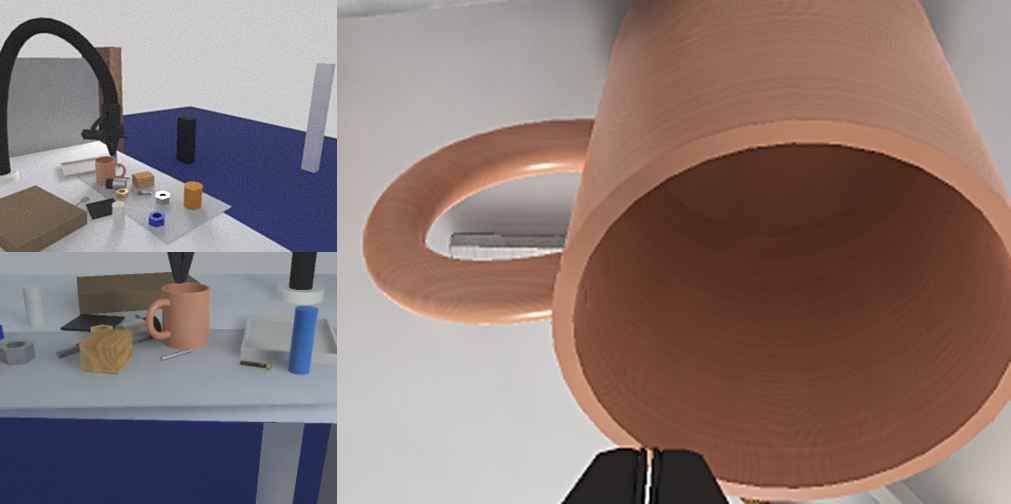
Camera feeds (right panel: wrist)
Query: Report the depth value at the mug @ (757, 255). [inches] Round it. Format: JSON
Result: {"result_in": 8}
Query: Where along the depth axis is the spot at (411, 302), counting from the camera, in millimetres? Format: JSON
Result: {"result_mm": 144}
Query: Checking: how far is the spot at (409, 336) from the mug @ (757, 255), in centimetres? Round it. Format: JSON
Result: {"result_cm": 9}
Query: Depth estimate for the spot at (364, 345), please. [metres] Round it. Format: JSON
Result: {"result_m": 0.24}
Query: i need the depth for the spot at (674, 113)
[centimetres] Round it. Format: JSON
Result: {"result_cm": 12}
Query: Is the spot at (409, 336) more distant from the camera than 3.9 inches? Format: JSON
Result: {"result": true}
